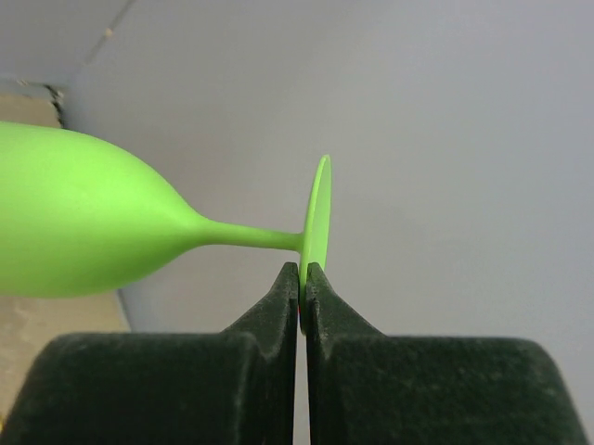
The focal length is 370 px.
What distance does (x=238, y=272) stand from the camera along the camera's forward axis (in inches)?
17.26

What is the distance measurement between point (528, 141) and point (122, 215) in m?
0.274

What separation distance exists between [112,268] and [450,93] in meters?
0.272

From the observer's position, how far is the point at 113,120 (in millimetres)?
534

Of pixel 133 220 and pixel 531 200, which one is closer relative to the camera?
pixel 133 220

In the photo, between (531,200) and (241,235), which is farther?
(531,200)

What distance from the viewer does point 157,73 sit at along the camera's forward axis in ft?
1.563

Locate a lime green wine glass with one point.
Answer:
(83,227)

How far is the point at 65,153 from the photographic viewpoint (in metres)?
0.145

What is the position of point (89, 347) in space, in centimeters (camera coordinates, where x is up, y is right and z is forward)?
(-1.1, -2.0, 3.4)

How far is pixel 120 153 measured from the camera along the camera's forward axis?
16.0 cm

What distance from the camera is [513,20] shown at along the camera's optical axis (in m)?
0.263

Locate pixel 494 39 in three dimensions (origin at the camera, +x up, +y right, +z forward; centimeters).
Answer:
(14.1, 14.3, 27.0)

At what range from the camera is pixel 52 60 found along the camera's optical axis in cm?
52.9

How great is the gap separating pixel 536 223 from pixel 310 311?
0.246 meters

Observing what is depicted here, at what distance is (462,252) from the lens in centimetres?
30.0

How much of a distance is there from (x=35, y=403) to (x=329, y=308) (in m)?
0.071

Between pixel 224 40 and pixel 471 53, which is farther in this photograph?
pixel 224 40
